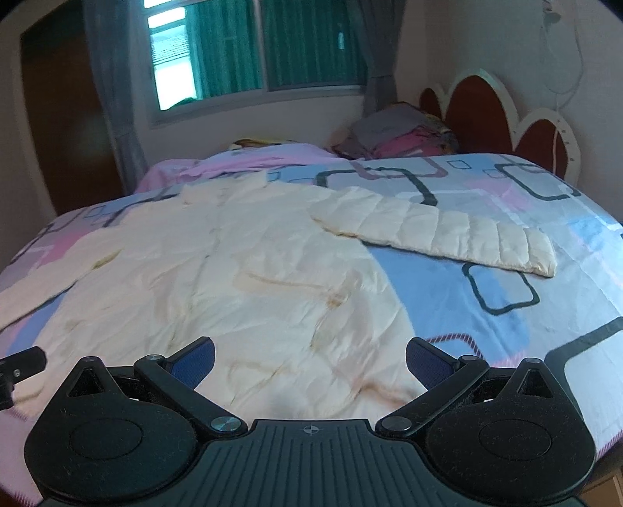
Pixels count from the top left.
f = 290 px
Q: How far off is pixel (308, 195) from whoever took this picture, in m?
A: 0.572 m
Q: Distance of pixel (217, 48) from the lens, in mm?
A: 1523 mm
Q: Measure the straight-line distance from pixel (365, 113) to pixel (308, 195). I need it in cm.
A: 170.3 cm
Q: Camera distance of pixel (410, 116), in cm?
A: 150.2 cm
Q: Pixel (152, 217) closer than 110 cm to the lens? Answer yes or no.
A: Yes
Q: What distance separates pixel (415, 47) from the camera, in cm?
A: 159.0 cm
